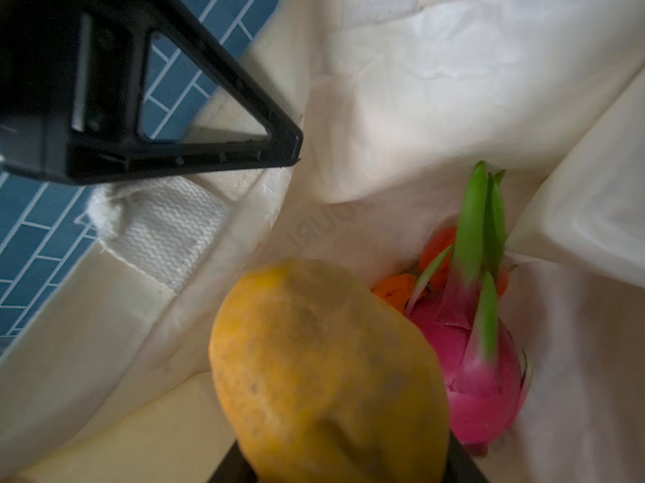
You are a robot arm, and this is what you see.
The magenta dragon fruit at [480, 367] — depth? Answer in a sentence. The magenta dragon fruit at [480, 367] appears at a camera distance of 14.2 cm.
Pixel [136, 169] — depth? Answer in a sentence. Pixel [136, 169] appears at a camera distance of 9.6 cm.
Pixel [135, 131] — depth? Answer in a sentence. Pixel [135, 131] appears at a camera distance of 9.4 cm.
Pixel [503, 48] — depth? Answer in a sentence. Pixel [503, 48] appears at a camera distance of 8.4 cm.
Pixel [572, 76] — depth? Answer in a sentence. Pixel [572, 76] appears at a camera distance of 8.2 cm.
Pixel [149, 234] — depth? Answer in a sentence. Pixel [149, 234] appears at a camera distance of 10.7 cm.
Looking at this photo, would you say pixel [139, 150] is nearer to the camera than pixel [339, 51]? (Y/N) Y
